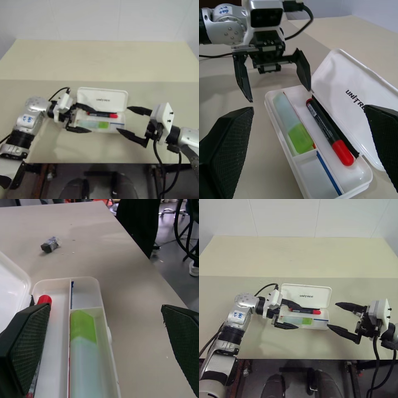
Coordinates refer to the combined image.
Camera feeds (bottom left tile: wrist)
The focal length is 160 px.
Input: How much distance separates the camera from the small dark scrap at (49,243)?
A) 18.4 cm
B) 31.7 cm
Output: B
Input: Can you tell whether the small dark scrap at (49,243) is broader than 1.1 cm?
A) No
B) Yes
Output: B
